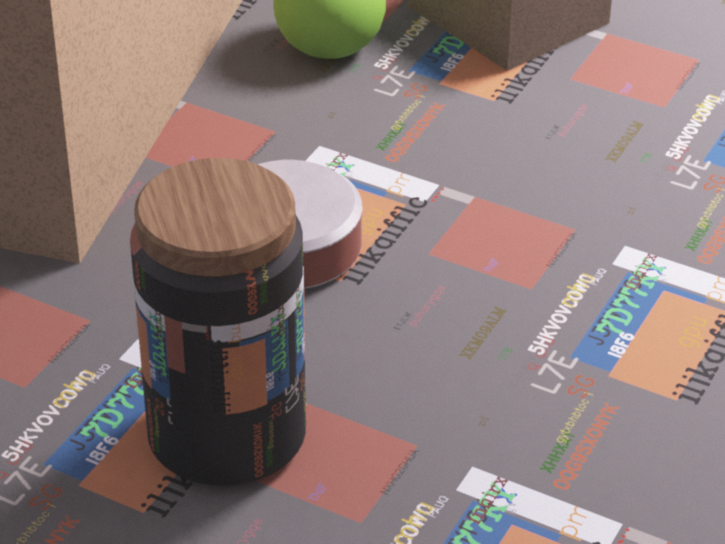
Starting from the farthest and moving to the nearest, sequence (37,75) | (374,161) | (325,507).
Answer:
(374,161) > (37,75) > (325,507)

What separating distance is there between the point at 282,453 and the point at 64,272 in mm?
207

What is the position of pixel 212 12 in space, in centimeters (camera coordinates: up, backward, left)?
(17.0, -128.4, 9.8)

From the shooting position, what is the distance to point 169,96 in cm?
122.9

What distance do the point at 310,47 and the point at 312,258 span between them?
0.717 ft

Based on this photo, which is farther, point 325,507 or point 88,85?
point 88,85

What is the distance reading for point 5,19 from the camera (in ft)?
3.38

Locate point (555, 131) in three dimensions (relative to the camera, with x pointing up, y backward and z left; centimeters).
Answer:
(8.8, -122.9, -12.1)

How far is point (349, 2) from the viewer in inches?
49.00

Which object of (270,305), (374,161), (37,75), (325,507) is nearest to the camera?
(270,305)

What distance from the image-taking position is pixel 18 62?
1.04m

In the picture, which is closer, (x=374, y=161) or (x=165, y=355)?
(x=165, y=355)

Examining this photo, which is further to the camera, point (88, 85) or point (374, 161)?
point (374, 161)

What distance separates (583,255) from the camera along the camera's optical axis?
1.14 m

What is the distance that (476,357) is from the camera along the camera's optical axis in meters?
1.07

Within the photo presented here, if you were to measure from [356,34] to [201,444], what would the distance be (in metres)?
0.38

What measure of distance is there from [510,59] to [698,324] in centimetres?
26.5

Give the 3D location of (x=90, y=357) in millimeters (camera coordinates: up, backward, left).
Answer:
(-46, -1065, 148)

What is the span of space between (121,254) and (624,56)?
0.38 meters

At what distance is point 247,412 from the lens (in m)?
0.95

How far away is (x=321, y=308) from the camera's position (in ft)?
3.60

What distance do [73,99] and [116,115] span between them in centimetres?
7.3

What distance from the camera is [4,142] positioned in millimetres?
1084
